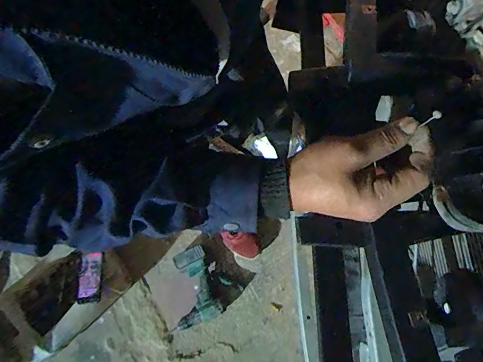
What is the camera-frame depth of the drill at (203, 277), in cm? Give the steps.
Edge pixels: (199, 244), (199, 324)
Actual size across the view ≈ 26.4 cm
Size in the image = 324 - 244 = 80 px
Focal length ≈ 360 px
Depth = focal length * actual size / size in the image = 360 * 26.4 / 80 = 118.8 cm
